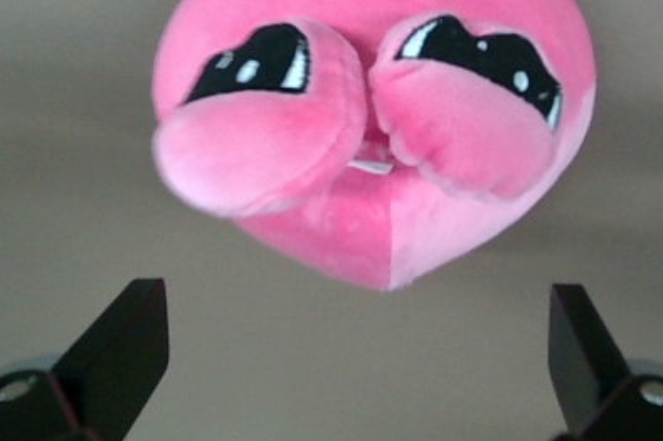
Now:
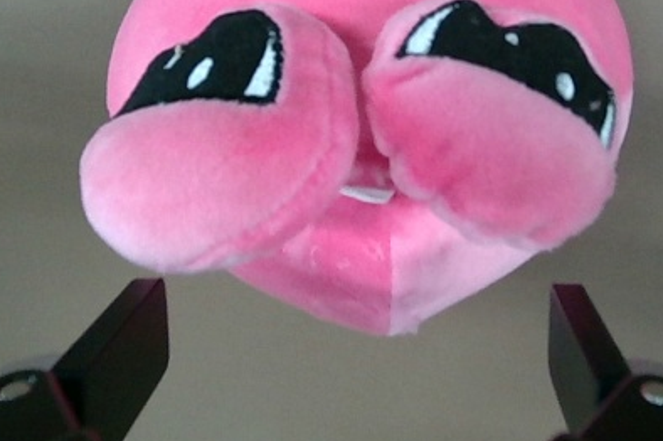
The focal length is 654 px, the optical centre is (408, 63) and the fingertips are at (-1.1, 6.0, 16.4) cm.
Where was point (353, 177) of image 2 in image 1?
[362, 150]
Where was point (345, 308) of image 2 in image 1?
[353, 265]
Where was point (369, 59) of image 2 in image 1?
[374, 61]
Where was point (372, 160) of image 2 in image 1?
[376, 139]
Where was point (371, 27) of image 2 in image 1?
[375, 36]
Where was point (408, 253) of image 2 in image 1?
[404, 214]
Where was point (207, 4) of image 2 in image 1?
[243, 16]
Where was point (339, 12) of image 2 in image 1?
[350, 25]
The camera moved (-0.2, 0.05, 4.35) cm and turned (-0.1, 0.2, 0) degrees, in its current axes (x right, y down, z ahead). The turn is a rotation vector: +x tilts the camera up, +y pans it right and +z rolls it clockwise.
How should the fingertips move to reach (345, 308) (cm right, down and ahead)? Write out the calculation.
Match in image 1: (353, 265)
Lens distortion: small
With the camera's turn undone = (353, 265) rotated by (0.1, -0.2, 0) degrees = (351, 264)
Disparity in y = 264 - 308 = -44 px
Pixels from centre = 264 - 63 = 201 px
Depth = (focal length * move down - pixels from centre * move ahead) / disparity = (654 * 0.05 - 201 * 4.35) / (-44) = (32.7 - 874.35) / (-44) = -841.65 / (-44) = 19.1 cm
Right of the camera = (x - centre x) * depth / focal length = (345 - 408) * 19.1 / 654 = -1.8 cm
Down from the camera = (y - centre y) * depth / focal length = (308 - 63) * 19.1 / 654 = 7.2 cm
From the fingertips = (right, down, depth) - fingertips = (-1.8, 7.2, 19.1) - (-1.1, 6.0, 16.4) = (-0.7, 1.2, 2.7) cm
Would the fingertips close on that exact spot? no
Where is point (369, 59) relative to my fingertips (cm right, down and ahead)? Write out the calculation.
Match in image 1: (374, 61)
Lens distortion: small
With the camera's turn undone = (374, 61) rotated by (0.1, -0.2, 0) degrees = (372, 60)
Disparity in x = 372 - 369 = 3 px, too small to triangulate
Estimated depth: about 14.8 cm
Right of the camera = (x - centre x) * depth / focal length = (369 - 408) * 14.8 / 654 = -0.9 cm
Down from the camera = (y - centre y) * depth / focal length = (59 - 63) * 14.8 / 654 = -0.1 cm
From the fingertips = (right, down, depth) - fingertips = (-0.9, -0.1, 14.8) - (-1.1, 6.0, 16.4) = (0.2, -6.1, -1.6) cm
Would the fingertips close on that exact spot? no
